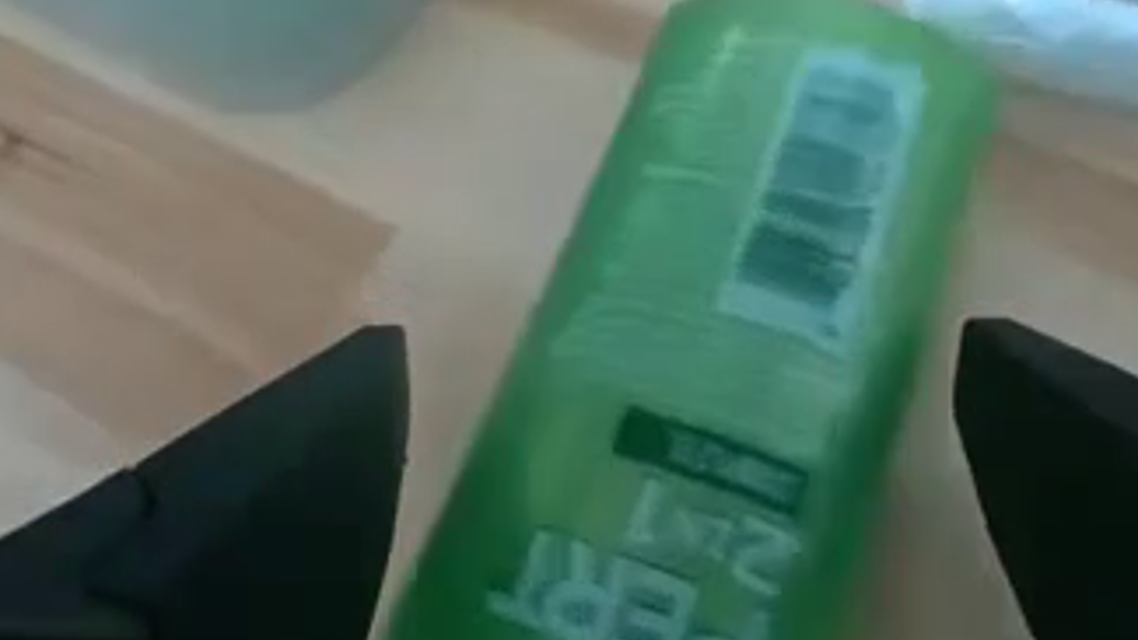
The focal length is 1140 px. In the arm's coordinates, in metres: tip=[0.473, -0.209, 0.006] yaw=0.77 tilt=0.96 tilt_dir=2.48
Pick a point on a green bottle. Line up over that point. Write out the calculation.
Green bottle: at (712, 407)
Going straight down, the gripper lands at: (696, 356)
Error right in the image ~ 0.002 m
Error up in the image ~ -0.009 m
Image right, in the arm's axes = (cos(yaw), sin(yaw)) = (cos(0.77), sin(0.77)) = (0.718, 0.696)
Image up, in the arm's axes = (-sin(yaw), cos(yaw)) = (-0.696, 0.718)
Move = error right * image right + error up * image up = 0.002 * (0.718, 0.696) + (-0.009) * (-0.696, 0.718) = (0.008, -0.005) m
Target = tip + move = (0.473, -0.209) + (0.008, -0.005) = (0.481, -0.214) m
Length of the move = sqrt(0.008**2 + (-0.005)**2) = 0.009 m
Lined up already (within 0.02 m)? 0.009 < 0.02, so yes
